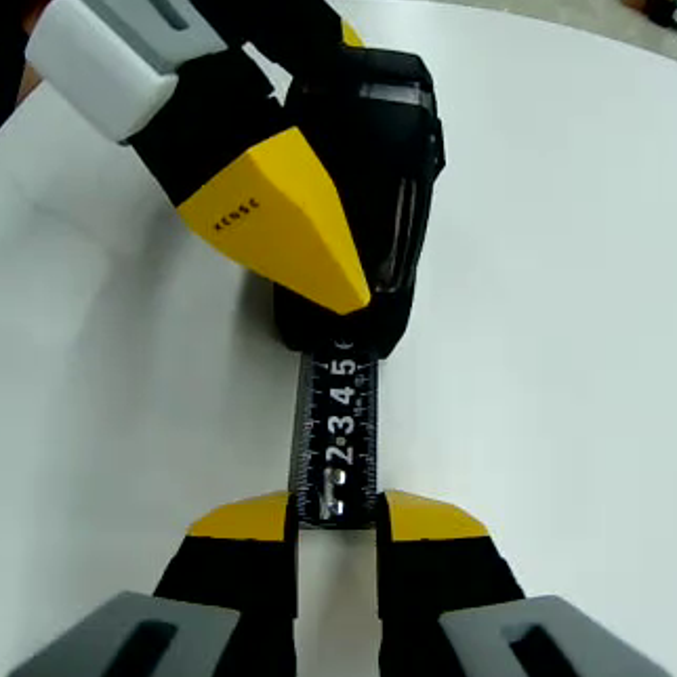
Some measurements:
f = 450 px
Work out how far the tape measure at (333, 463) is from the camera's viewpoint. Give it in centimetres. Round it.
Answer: 12 centimetres
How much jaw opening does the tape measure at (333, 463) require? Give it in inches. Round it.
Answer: 1 inch
